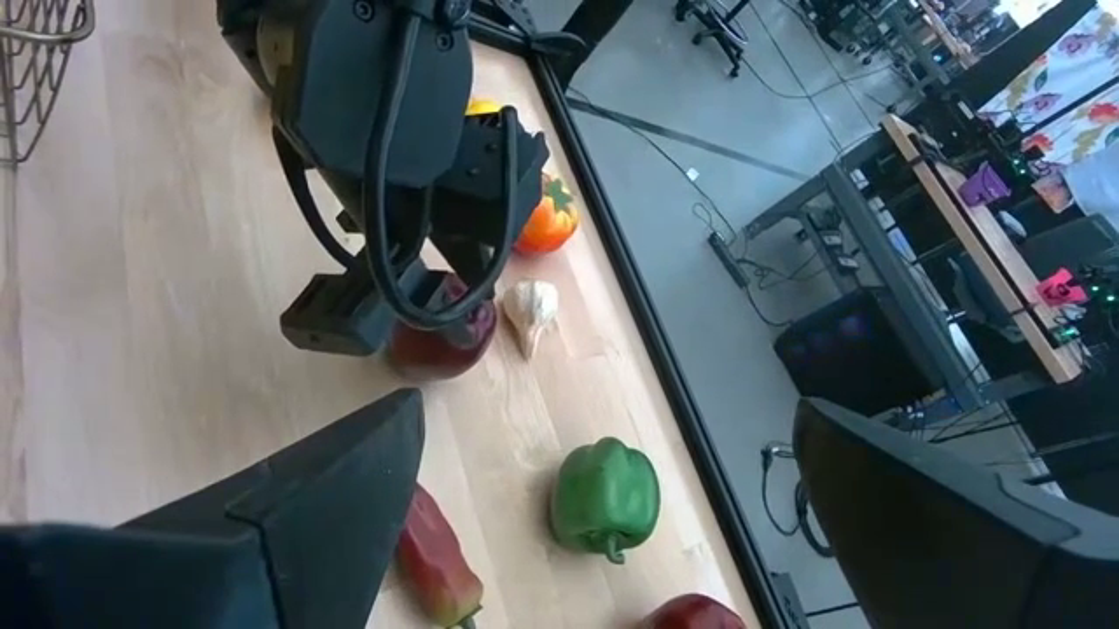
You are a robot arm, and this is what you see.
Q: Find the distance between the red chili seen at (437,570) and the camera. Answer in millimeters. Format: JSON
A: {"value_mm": 338}
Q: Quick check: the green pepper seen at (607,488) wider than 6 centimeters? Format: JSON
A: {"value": true}
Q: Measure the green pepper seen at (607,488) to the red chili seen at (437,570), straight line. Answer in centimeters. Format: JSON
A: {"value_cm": 12.9}
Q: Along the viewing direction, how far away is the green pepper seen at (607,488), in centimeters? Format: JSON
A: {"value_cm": 40.4}
